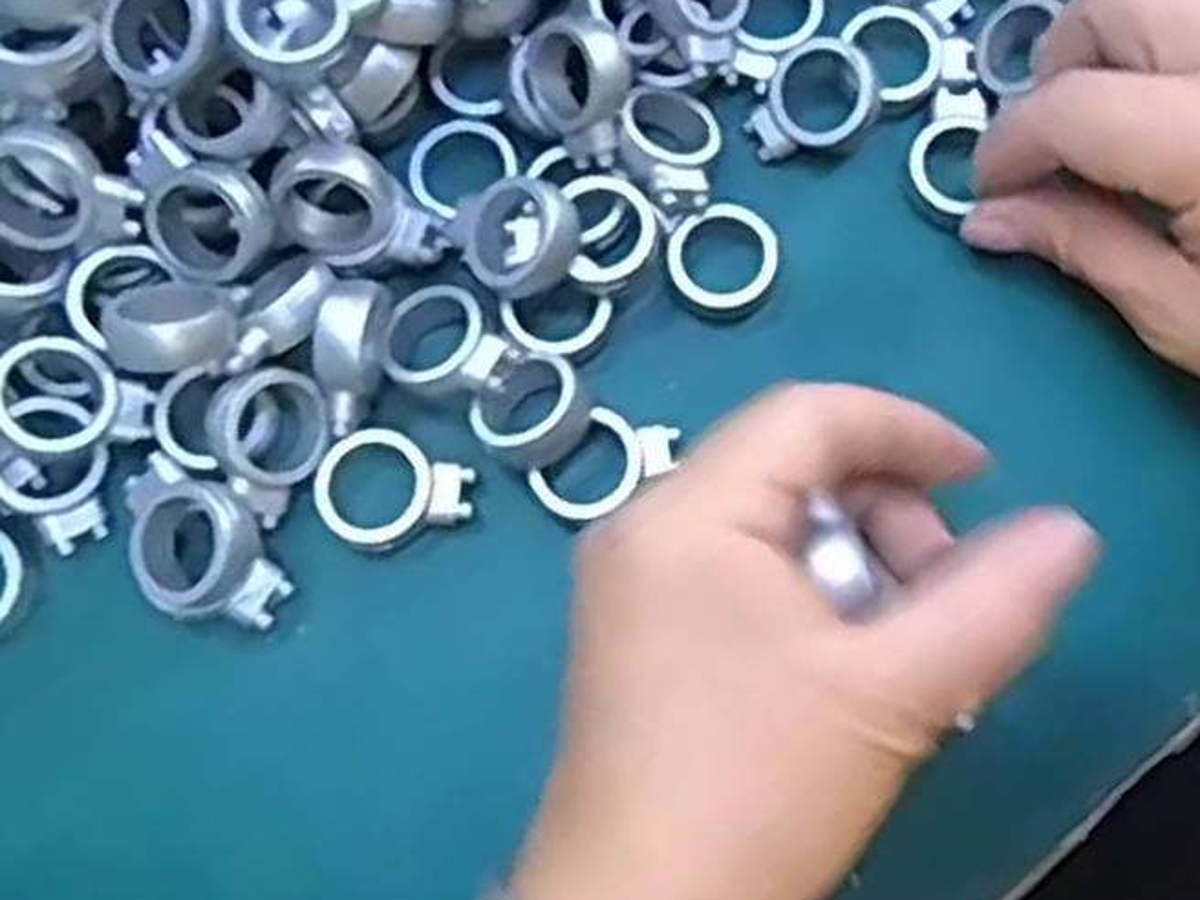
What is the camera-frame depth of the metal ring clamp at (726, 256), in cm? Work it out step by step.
Edge pixels: (722, 202), (722, 320)
Actual size across the line of sight ≈ 2.8 cm
Size in pixels = 320 - 202 = 118 px
Focal length ≈ 1400 px
Depth = focal length · actual size / size in pixels = 1400 · 2.8 / 118 = 33.2 cm
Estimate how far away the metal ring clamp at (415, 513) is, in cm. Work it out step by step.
Edge pixels: (311, 487), (474, 487)
Actual size across the line of sight ≈ 3.6 cm
Size in pixels = 474 - 311 = 163 px
Depth = focal length · actual size / size in pixels = 1400 · 3.6 / 163 = 30.9 cm
